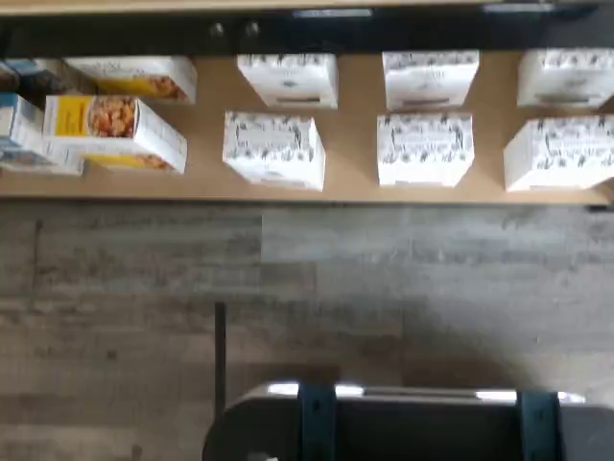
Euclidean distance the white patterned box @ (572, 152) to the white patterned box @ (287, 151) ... 0.36 m
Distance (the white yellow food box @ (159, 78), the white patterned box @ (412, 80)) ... 0.39 m
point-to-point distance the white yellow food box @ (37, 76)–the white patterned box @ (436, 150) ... 0.62 m
